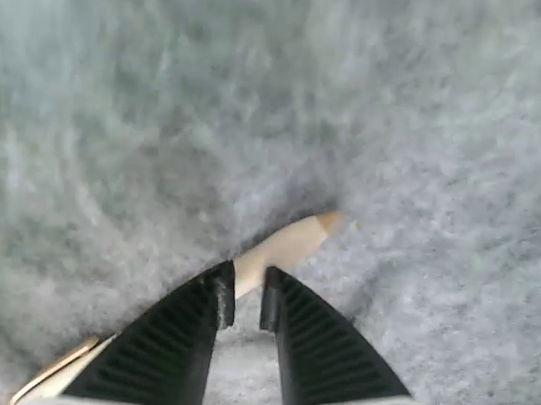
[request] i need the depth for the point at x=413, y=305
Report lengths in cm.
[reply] 14.3 centimetres
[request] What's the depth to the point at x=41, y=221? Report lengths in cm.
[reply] 10.4 centimetres
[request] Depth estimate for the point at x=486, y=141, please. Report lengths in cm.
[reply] 11.2 centimetres
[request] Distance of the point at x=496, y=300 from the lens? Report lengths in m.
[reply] 0.148 metres
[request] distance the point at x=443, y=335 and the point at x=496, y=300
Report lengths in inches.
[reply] 0.9 inches
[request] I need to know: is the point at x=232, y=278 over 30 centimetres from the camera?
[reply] no
